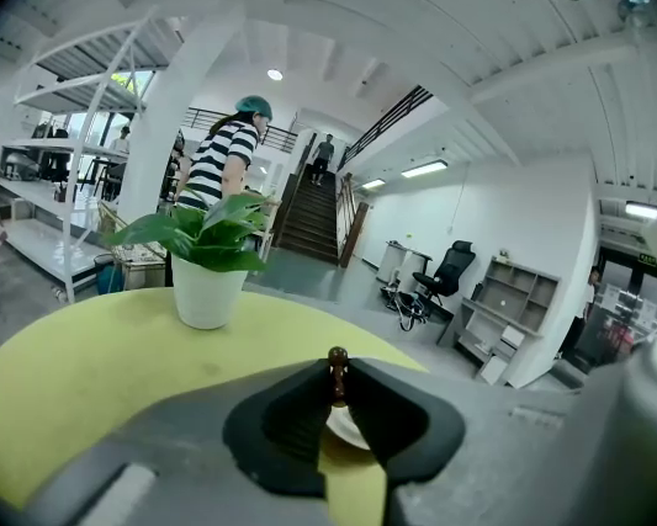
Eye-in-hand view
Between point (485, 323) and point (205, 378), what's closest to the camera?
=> point (205, 378)
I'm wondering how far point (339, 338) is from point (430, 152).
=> 3.423 metres
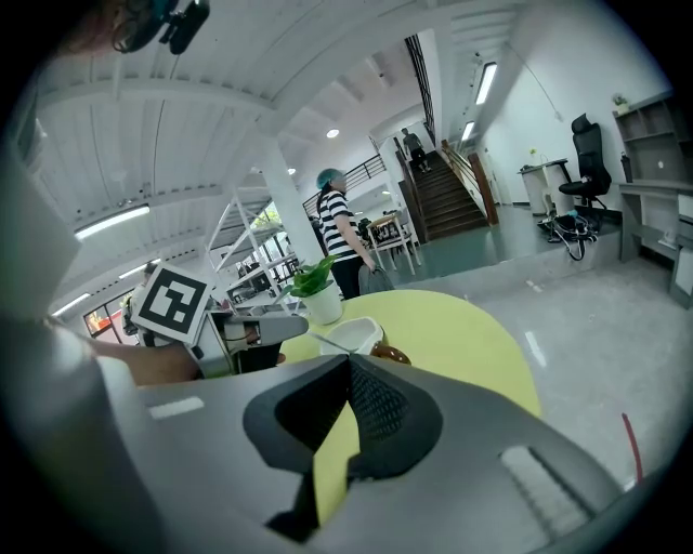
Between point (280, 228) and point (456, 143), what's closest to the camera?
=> point (280, 228)
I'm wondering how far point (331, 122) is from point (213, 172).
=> 5.277 metres
